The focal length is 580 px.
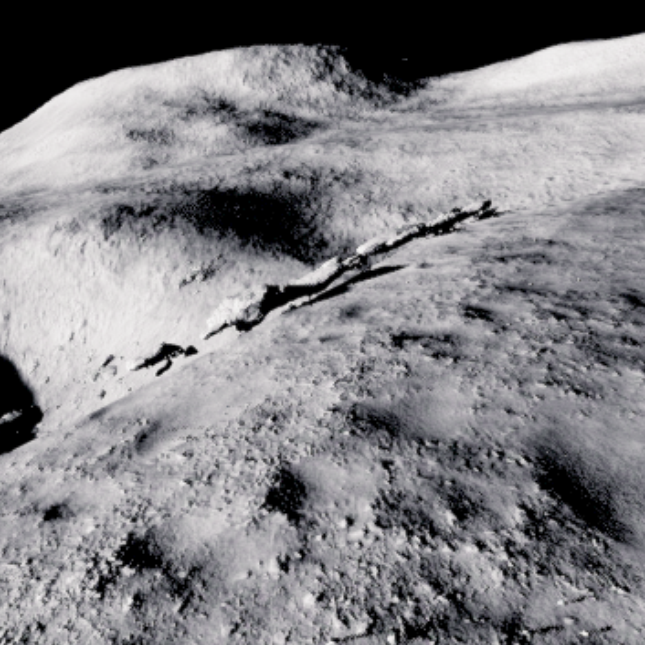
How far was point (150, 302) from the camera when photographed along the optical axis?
6367cm

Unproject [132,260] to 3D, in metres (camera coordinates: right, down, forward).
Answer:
(-21.96, -7.04, 69.22)

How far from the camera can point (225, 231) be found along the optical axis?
74.0 m

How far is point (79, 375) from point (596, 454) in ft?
200

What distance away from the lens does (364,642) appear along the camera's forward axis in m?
2.80

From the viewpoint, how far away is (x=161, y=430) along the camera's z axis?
6.06m

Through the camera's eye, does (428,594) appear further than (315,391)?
No

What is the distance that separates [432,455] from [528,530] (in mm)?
1047

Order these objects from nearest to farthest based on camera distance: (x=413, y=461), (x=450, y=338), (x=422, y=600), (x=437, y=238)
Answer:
(x=422, y=600) → (x=413, y=461) → (x=450, y=338) → (x=437, y=238)

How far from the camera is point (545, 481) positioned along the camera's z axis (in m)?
3.81

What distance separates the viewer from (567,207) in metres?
15.2

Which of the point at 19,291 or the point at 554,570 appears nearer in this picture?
the point at 554,570

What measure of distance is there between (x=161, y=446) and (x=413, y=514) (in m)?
2.85

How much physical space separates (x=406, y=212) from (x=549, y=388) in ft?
251

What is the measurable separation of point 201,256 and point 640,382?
6574cm

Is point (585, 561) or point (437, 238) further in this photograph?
point (437, 238)

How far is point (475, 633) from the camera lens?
2.75 metres

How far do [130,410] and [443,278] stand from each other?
5470 millimetres

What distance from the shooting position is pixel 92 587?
357cm

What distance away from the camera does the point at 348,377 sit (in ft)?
20.2

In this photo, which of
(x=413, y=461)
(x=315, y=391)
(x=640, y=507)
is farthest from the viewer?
(x=315, y=391)

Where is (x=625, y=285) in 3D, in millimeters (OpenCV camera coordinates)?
(4006, -469, 7587)

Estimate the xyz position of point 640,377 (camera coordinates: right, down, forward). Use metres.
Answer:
(2.82, 0.49, 5.05)
